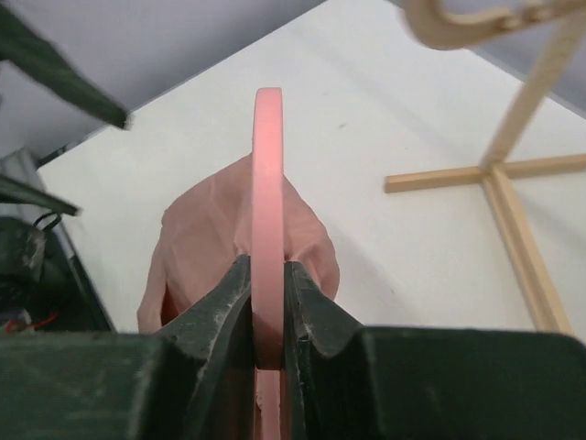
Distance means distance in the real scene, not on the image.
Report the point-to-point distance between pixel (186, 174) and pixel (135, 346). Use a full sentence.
The Euclidean distance from pixel (186, 174) to pixel (135, 346) measures 592 mm.
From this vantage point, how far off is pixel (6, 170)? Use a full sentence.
The camera is separated from pixel (6, 170) by 631 mm.
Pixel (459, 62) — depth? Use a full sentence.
The estimated depth of pixel (459, 62) from the camera is 661 mm.
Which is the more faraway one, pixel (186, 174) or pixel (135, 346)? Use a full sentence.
Of pixel (186, 174) and pixel (135, 346), the more distant from the viewpoint is pixel (186, 174).
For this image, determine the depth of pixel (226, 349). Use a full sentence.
From the lens, pixel (226, 349) is about 65 mm away.
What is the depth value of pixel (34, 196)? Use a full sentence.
From the viewpoint of this photo, pixel (34, 196) is 172 mm away.
